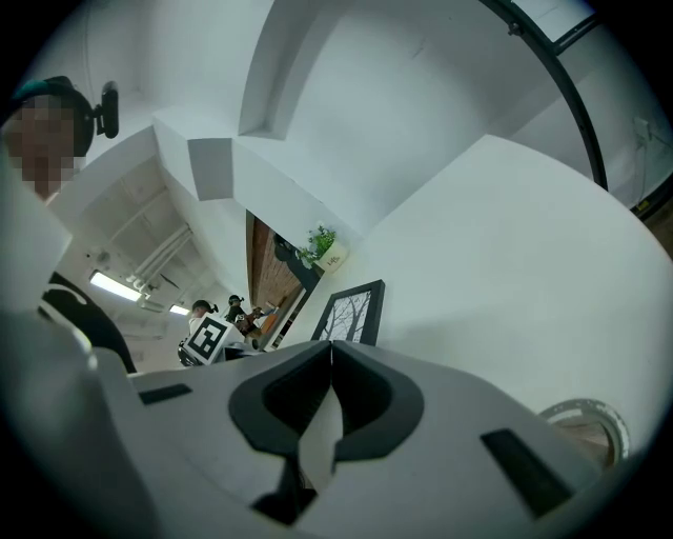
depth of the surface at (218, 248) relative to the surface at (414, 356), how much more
Approx. 189.3 cm.

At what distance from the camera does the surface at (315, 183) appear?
Approx. 60.9 cm.

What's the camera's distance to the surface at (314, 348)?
Approx. 9.3 cm.

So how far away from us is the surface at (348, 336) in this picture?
Approx. 21.5 cm.

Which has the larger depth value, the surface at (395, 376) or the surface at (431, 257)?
The surface at (431, 257).

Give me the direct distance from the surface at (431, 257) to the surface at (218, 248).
Approx. 261.6 cm.

